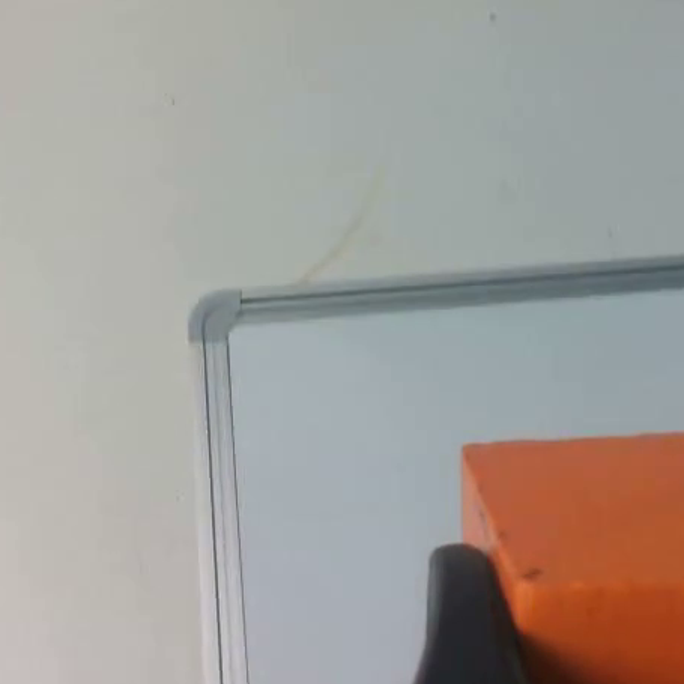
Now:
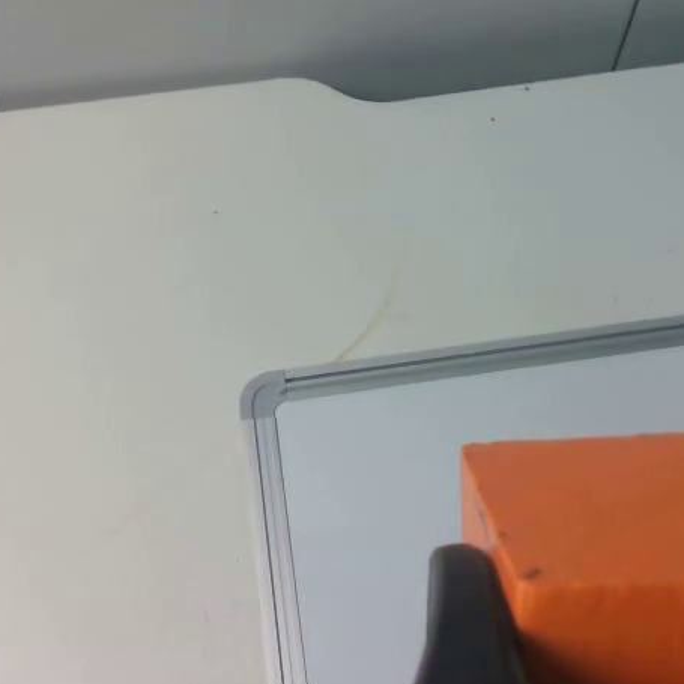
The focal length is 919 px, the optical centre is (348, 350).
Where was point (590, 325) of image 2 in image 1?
[584, 259]
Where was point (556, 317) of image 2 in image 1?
[548, 248]
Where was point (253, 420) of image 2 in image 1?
[202, 344]
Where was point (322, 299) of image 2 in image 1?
[288, 212]
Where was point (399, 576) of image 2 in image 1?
[355, 526]
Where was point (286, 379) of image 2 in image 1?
[242, 300]
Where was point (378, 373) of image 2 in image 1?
[345, 300]
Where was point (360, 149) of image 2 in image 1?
[340, 42]
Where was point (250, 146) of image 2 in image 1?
[216, 30]
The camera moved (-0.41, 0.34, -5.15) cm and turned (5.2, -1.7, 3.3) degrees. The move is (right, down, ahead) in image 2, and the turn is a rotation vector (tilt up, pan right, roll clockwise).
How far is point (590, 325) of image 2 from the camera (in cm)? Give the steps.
Same point in image 1: (584, 259)
Lens distortion: small
Without the rotation = (584, 259) rotated by (-5.2, 1.7, -3.3) degrees = (609, 328)
Disparity in x = 609 − 590 = 19 px
Pixels from centre = 609 − 348 = 261 px
Depth = (focal length × move right − pixels from centre × move ahead) ÷ disparity = (919 × (-0.41) − 261 × (-5.15)) ÷ 19 = (-376.79 − (-1344.15)) ÷ 19 = 967.36 ÷ 19 = 50.9 cm
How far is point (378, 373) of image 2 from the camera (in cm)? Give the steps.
Same point in image 1: (345, 300)
Lens distortion: small
Without the rotation = (345, 300) rotated by (-5.2, 1.7, -3.3) degrees = (372, 383)
Disparity in y = 383 − 373 = 10 px
Pixels from centre = 383 − 350 = 33 px
Depth = (focal length × move down − pixels from centre × move ahead) ÷ disparity = (919 × 0.34 − 33 × (-5.15)) ÷ 10 = (312.46 − (-169.95)) ÷ 10 = 482.41 ÷ 10 = 48.2 cm
